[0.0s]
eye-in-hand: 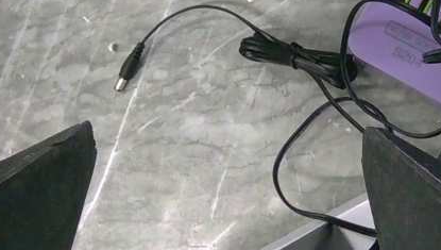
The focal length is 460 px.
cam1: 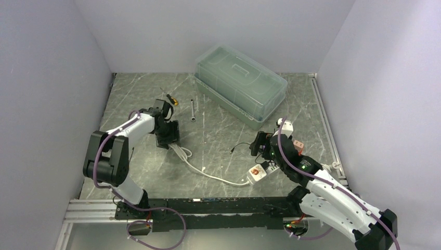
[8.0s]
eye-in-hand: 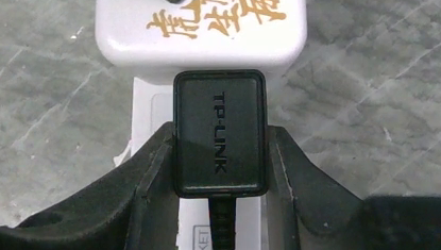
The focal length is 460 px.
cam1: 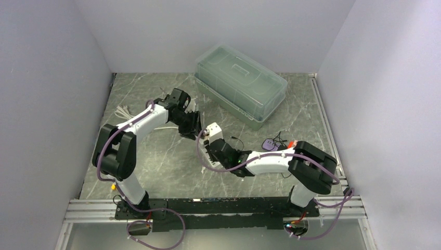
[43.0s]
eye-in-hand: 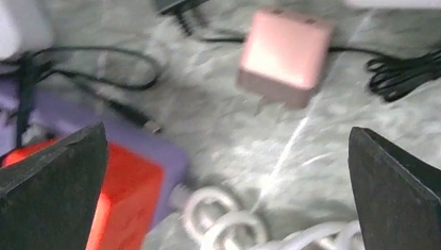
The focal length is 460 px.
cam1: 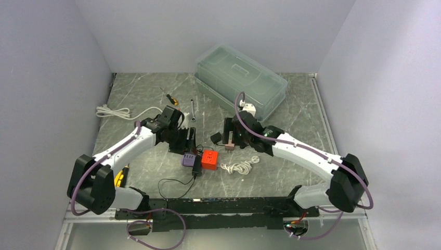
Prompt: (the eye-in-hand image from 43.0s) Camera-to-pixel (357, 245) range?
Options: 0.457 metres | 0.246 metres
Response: 0.246 metres

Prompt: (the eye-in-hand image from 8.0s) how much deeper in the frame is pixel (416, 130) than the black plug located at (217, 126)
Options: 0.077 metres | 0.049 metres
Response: 0.077 metres

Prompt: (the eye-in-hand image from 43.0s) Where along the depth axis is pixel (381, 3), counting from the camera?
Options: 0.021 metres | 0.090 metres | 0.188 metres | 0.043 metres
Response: 0.188 metres

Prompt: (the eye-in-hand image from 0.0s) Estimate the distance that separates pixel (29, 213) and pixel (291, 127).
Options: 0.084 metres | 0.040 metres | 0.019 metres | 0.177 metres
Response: 0.177 metres

